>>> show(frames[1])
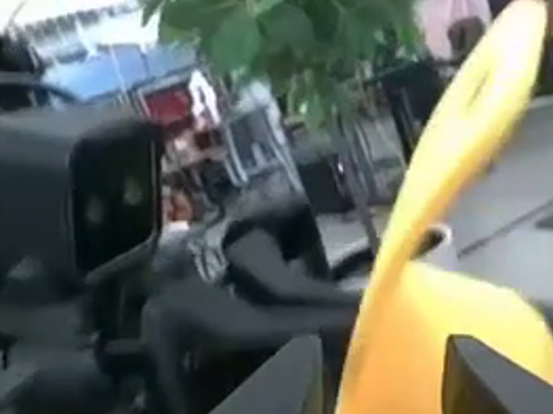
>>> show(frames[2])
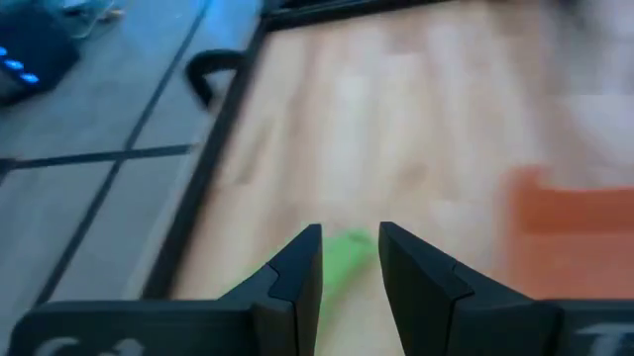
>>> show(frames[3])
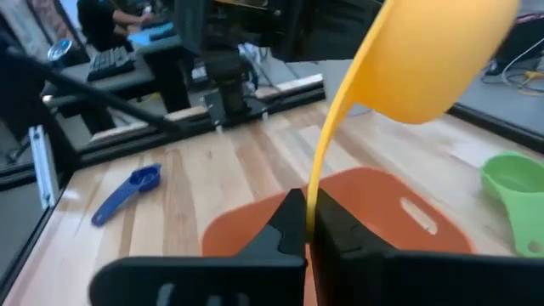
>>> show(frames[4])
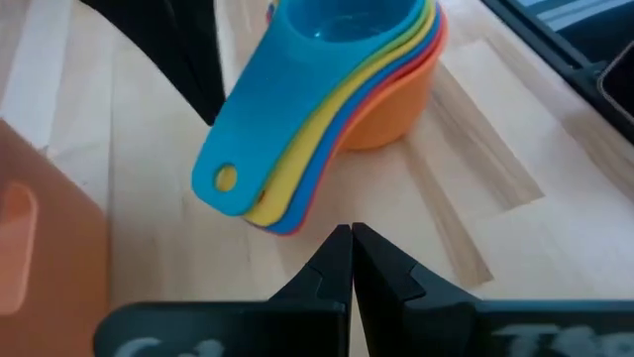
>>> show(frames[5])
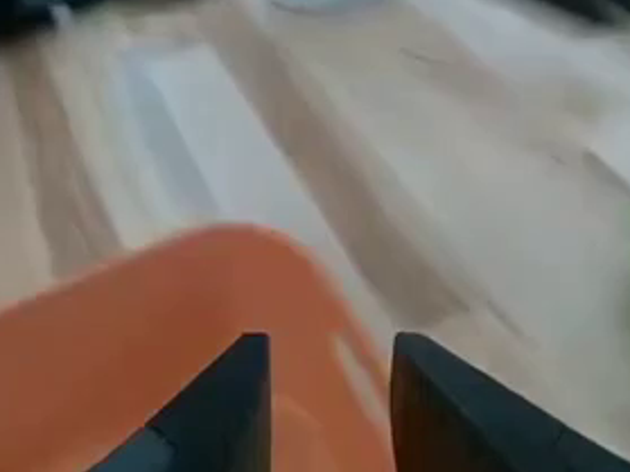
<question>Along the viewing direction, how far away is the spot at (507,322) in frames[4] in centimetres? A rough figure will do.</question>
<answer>4 centimetres</answer>
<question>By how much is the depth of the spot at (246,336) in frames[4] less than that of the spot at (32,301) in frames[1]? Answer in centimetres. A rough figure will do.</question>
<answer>19 centimetres</answer>
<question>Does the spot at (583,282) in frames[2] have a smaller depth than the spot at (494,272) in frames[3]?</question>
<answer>no</answer>
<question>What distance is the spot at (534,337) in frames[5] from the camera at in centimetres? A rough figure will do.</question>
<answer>29 centimetres</answer>
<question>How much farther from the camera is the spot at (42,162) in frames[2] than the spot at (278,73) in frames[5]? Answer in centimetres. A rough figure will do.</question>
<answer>121 centimetres</answer>
